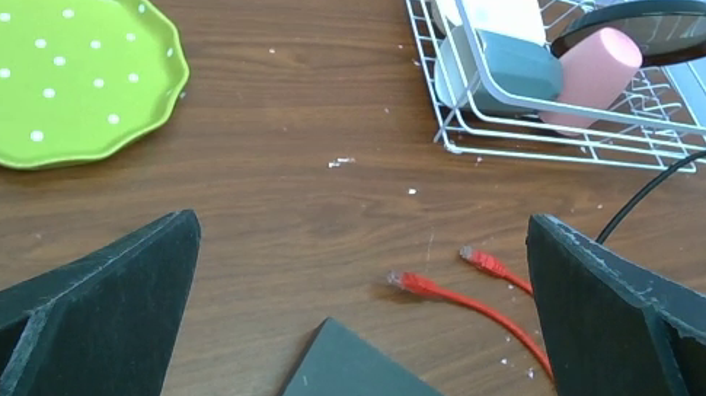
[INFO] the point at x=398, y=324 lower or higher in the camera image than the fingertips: lower
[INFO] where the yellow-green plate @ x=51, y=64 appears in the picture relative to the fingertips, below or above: above
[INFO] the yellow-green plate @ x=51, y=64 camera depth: 418 millimeters
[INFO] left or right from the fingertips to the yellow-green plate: left
